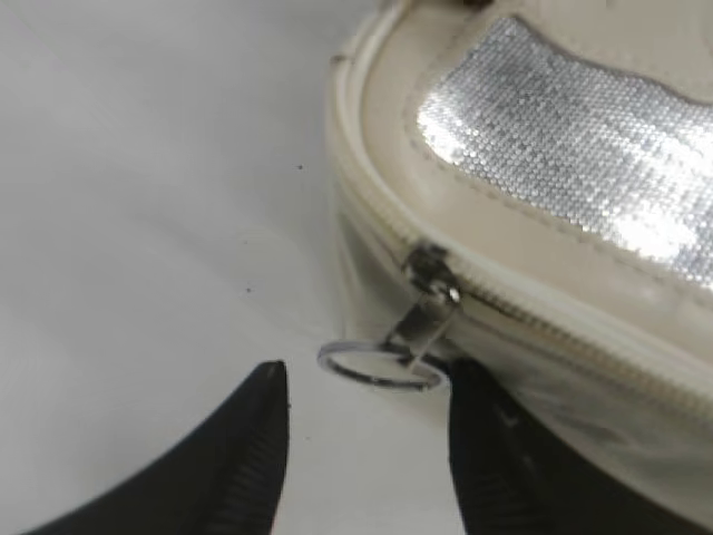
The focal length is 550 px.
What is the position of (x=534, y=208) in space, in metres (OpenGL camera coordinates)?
(0.034, 0.008, -0.104)

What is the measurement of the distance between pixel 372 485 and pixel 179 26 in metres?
0.250

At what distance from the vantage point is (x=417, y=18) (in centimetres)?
12.6

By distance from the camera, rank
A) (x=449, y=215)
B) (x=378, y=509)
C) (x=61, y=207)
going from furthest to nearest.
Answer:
(x=61, y=207)
(x=378, y=509)
(x=449, y=215)

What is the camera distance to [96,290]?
0.240 metres

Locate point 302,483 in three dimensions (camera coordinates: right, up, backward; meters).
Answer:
(-0.021, -0.090, -0.212)

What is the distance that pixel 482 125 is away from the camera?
111 millimetres

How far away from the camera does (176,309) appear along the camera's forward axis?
238 millimetres

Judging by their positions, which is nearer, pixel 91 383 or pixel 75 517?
pixel 75 517

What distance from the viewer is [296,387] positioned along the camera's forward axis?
0.226m

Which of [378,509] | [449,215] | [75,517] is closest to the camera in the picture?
[75,517]

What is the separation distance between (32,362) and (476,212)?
206 mm

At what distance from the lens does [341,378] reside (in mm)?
227

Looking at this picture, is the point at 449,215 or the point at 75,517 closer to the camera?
the point at 75,517

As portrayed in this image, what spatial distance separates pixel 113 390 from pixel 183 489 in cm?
17.3

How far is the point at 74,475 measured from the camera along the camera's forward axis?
0.693 feet

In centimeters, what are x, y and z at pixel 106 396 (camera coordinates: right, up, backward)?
(-10.1, -5.9, -22.3)

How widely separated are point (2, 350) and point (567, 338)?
23.0 centimetres

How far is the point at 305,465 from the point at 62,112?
0.681 ft

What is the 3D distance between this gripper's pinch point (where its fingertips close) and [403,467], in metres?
0.108

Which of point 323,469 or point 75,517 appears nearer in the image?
point 75,517

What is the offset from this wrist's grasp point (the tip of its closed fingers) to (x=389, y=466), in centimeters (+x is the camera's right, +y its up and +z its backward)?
(1.0, -4.9, -9.5)

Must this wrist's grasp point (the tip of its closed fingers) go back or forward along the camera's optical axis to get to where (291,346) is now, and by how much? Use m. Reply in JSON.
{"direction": "forward", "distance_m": 0.113}

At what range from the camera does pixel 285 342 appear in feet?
0.765

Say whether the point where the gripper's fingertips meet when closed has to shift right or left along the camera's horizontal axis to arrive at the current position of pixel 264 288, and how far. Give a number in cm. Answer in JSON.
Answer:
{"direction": "left", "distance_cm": 4.3}

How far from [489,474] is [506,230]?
0.139 ft

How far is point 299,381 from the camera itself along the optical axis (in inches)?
8.93
